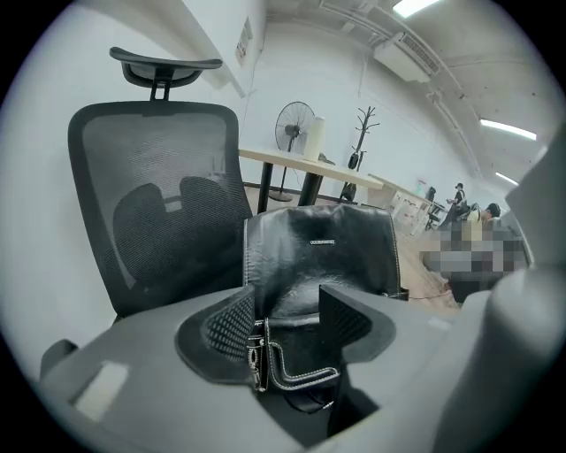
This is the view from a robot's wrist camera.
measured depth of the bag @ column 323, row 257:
7 inches
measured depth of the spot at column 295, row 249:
7 inches
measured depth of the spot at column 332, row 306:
4 inches
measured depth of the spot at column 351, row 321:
3 inches
